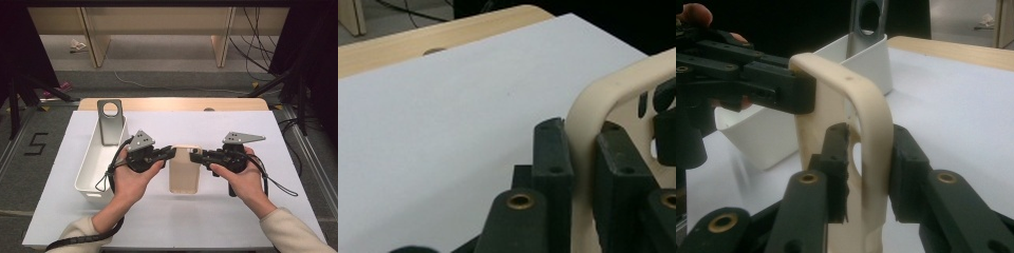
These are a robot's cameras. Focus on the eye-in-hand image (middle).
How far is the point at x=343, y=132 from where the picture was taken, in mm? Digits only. 328
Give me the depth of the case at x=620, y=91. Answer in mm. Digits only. 96
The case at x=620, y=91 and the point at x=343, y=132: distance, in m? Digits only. 0.293
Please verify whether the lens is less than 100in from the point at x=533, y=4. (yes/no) yes
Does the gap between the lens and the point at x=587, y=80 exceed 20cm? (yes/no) yes
